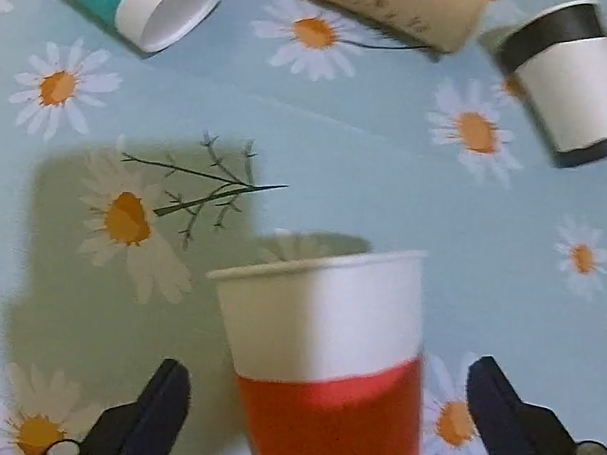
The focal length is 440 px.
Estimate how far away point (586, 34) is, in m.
0.197
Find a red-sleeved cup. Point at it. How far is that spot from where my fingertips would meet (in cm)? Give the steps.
Where the fingertips would meet: pixel (332, 366), depth ≈ 13.1 cm
Red-sleeved cup: pixel (324, 338), depth ≈ 11.6 cm
Forward = object depth − fingertip depth = 11.6 − 13.1 = -1.5 cm
Right of the fingertips ≈ -0.2 cm
Down from the fingertips ≈ -1.2 cm
Distance = √(forward² + right² + down²) = √((-1.5)² + (-0.2)² + (-1.2)²) = 1.9 cm
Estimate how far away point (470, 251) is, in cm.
21.6
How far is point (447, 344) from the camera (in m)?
0.201
